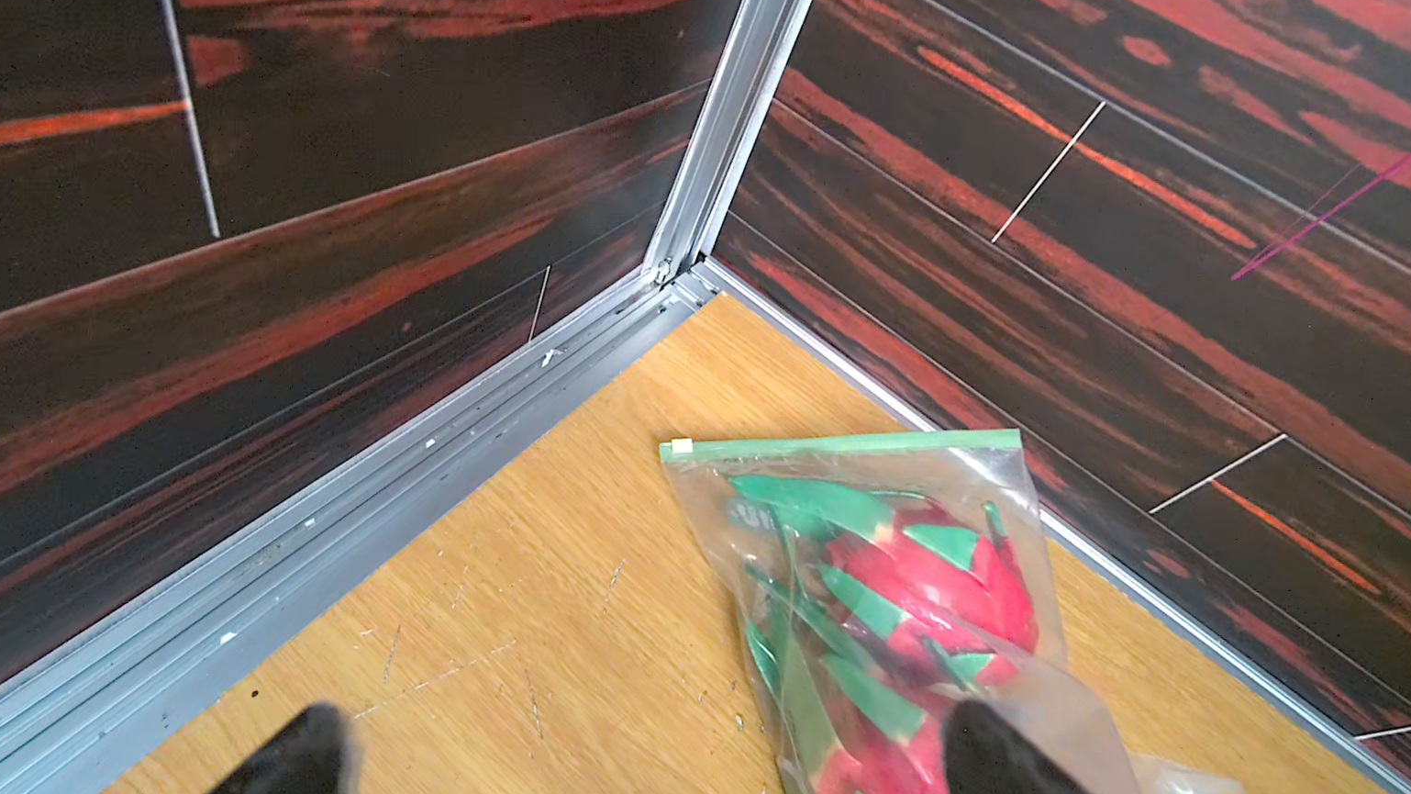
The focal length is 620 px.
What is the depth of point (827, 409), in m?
0.533
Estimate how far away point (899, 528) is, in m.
0.340
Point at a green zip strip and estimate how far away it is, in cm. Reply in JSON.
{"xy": [698, 451], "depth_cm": 42.5}
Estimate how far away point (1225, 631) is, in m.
0.497
